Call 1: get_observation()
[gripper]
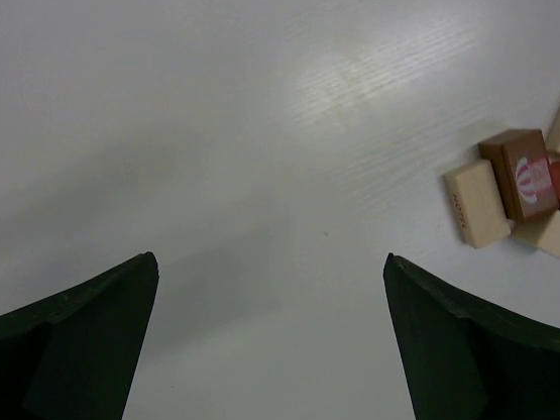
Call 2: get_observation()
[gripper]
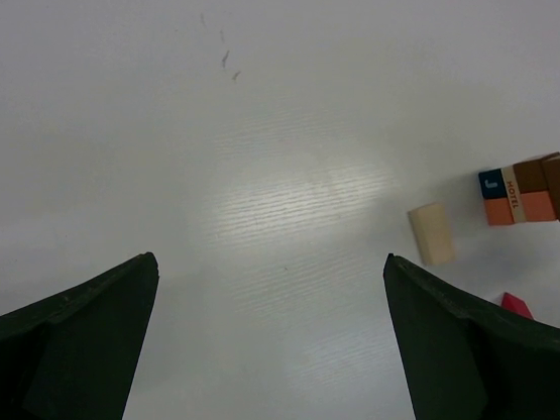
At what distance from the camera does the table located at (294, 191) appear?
~366 millimetres.
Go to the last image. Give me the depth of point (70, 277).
~306 millimetres.
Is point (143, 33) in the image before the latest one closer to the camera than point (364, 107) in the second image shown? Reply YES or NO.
YES.
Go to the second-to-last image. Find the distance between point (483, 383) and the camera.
~75 millimetres.
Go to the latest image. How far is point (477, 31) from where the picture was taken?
~451 millimetres.
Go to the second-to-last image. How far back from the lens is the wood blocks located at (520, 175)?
~263 millimetres.
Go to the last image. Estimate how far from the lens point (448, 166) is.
~421 millimetres.
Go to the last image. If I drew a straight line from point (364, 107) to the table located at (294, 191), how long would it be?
~115 millimetres.
